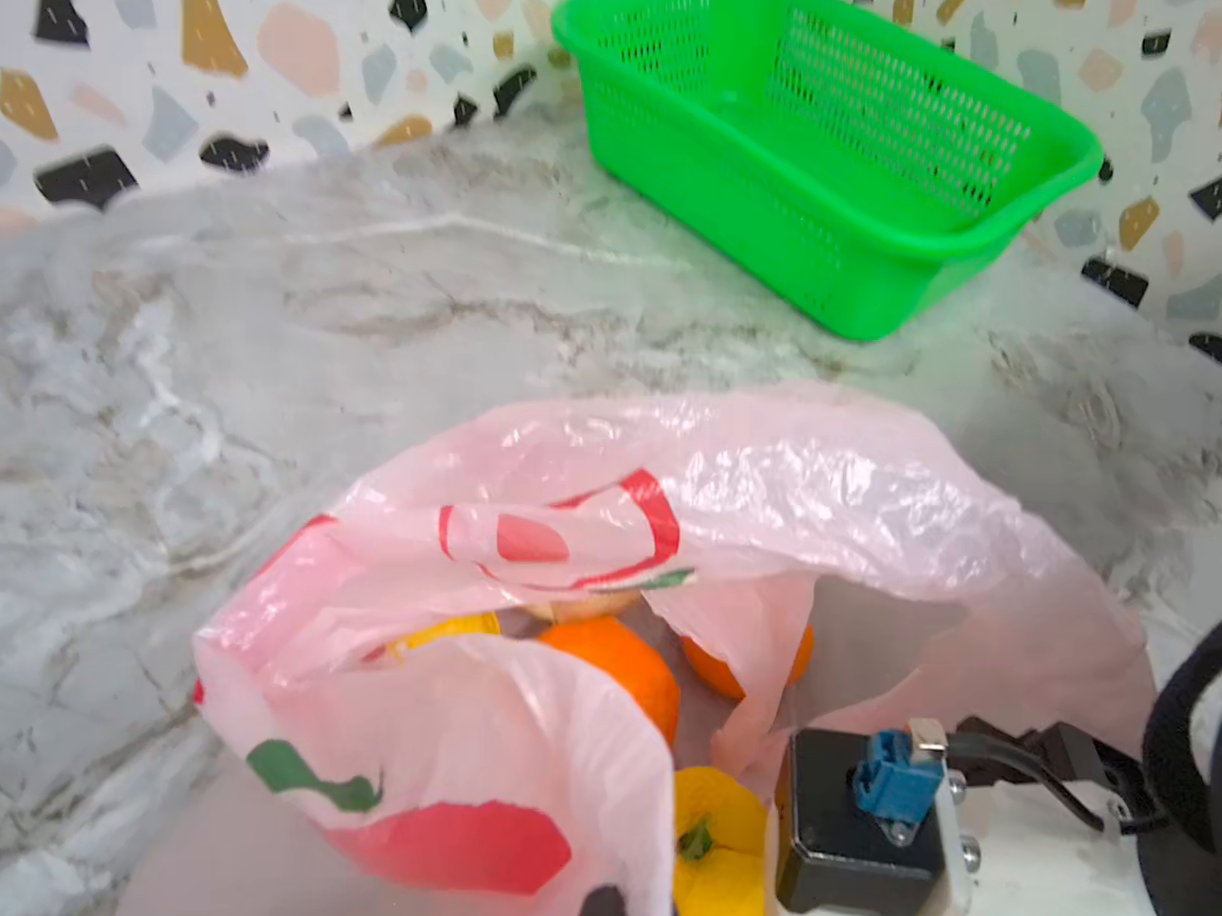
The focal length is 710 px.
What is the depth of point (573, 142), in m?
0.616
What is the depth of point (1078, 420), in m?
0.479
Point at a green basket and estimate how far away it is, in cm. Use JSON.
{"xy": [859, 163], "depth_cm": 63.7}
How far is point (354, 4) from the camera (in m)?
0.541
